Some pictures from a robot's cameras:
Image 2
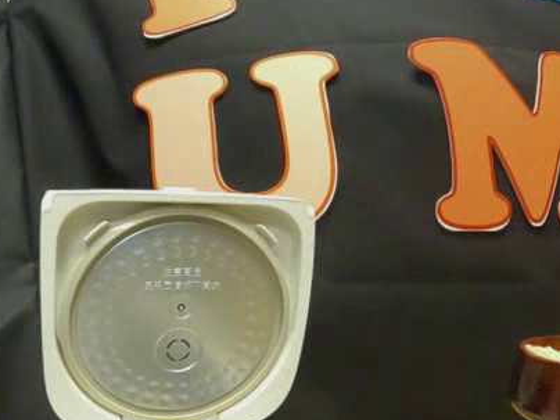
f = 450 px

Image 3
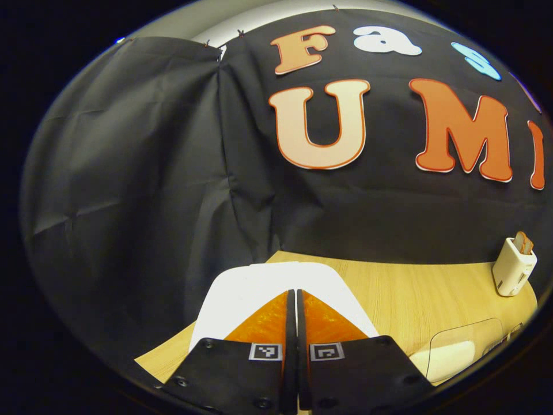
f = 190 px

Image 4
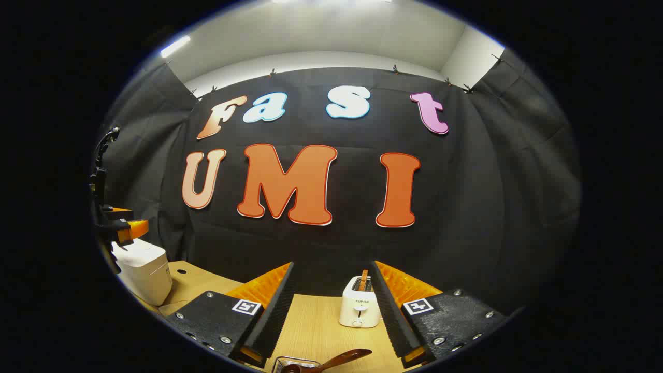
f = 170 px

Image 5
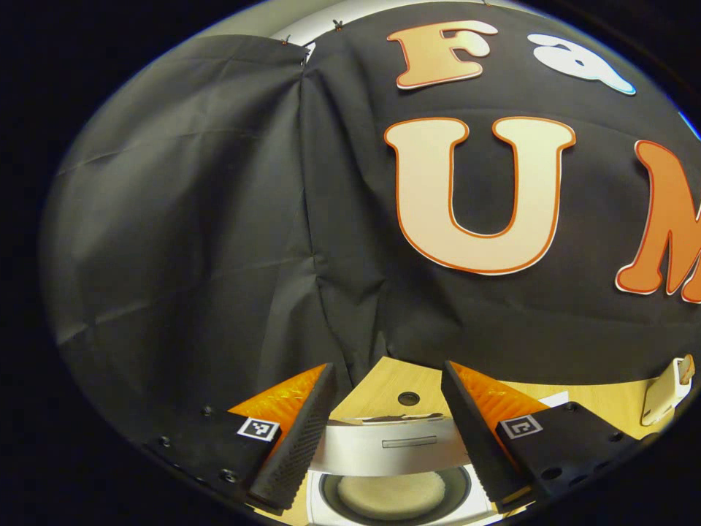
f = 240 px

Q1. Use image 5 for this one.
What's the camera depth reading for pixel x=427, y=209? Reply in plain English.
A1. Roughly 35.3 centimetres.

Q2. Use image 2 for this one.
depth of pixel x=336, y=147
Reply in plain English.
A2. Around 65.0 centimetres.

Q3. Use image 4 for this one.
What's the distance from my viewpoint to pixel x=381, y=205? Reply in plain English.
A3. The depth is 56.9 centimetres.

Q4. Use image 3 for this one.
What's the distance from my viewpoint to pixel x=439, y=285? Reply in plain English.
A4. 36.4 centimetres or so.

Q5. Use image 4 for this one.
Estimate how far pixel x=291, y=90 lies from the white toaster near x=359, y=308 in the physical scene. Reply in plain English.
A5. That's roughly 103.3 centimetres.

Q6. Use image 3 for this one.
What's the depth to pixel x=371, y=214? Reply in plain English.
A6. It's 50.6 centimetres away.

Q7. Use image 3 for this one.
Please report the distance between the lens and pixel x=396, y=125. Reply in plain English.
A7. Depth: 36.4 centimetres.

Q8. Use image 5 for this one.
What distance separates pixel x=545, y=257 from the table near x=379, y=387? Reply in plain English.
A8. approx 50.0 centimetres

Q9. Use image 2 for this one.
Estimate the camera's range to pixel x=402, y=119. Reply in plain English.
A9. Around 63.2 centimetres.

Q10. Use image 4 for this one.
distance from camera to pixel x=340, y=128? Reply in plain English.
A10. It's roughly 61.1 centimetres from the lens.

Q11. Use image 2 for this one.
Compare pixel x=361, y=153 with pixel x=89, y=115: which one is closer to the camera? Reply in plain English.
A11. Pixel x=361, y=153 is closer to the camera.

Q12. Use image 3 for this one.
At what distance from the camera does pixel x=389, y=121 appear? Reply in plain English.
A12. Approximately 37.3 centimetres.

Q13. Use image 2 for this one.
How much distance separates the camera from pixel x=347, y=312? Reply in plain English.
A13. Close to 63.1 centimetres.

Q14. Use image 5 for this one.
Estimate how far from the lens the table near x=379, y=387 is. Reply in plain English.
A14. Approximately 51.1 centimetres.

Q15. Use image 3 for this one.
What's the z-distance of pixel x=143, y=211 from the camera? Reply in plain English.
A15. Roughly 51.9 centimetres from the viewpoint.

